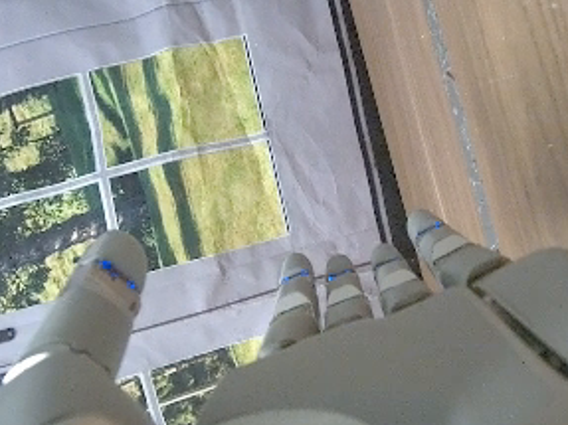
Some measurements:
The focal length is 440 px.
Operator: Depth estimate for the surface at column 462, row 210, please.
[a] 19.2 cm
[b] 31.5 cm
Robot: b
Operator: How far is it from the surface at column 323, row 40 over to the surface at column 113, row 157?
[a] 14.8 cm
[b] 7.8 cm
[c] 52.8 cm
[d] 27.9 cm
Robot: d
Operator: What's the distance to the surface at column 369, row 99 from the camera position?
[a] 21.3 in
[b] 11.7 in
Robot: a
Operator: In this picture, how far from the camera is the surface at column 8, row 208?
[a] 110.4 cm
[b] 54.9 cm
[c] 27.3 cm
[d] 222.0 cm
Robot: b
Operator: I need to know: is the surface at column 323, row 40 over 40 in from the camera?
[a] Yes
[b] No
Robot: b
